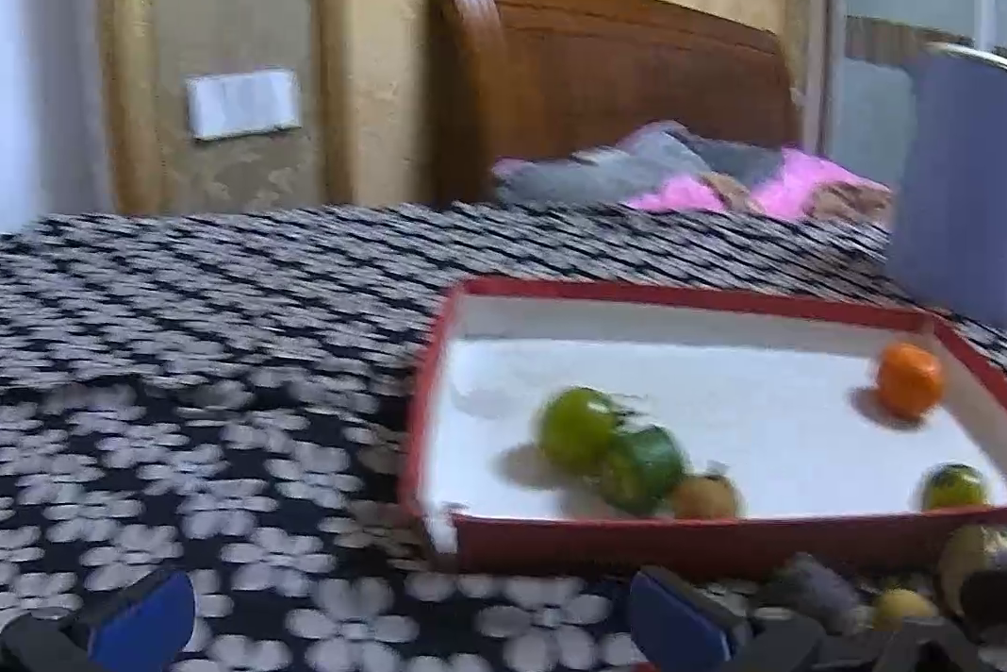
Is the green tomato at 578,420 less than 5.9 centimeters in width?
yep
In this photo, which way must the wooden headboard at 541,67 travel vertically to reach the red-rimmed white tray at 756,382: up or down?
down
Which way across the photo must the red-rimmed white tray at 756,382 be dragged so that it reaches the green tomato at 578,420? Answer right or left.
left
